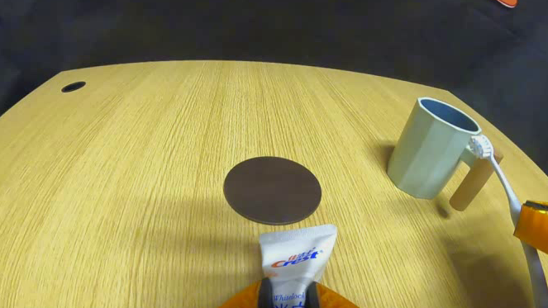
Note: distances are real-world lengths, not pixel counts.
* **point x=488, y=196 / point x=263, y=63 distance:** 20.9 in
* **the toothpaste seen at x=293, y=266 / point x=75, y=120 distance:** 15.6 in
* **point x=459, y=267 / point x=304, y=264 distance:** 6.9 in
